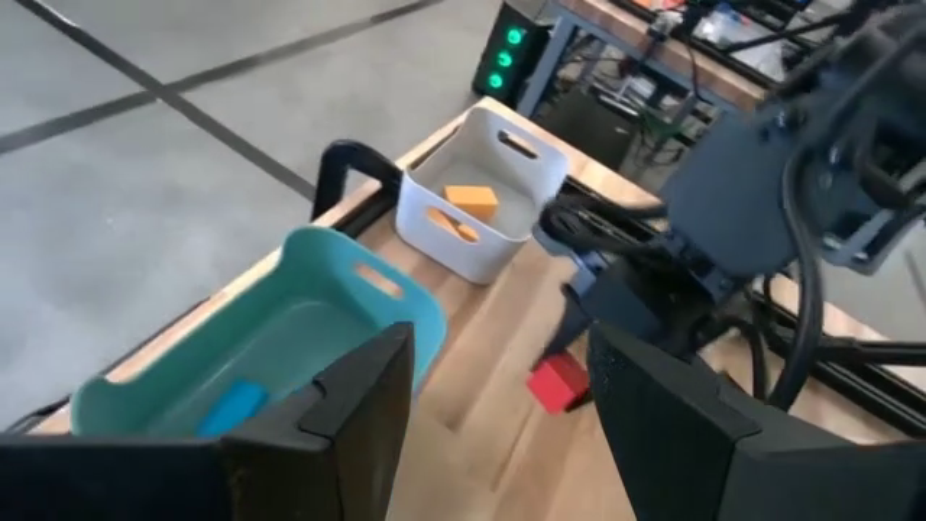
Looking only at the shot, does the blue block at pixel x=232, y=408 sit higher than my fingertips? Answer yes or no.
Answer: No
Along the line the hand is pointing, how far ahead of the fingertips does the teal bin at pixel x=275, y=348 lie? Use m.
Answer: 0.222 metres
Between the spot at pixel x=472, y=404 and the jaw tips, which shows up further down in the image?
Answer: The spot at pixel x=472, y=404
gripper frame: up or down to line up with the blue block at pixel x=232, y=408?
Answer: Down
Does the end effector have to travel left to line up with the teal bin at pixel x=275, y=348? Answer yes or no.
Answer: Yes
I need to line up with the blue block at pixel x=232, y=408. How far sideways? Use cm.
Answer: Left: 16.7 centimetres
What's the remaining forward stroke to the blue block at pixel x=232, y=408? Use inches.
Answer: 6.4 inches
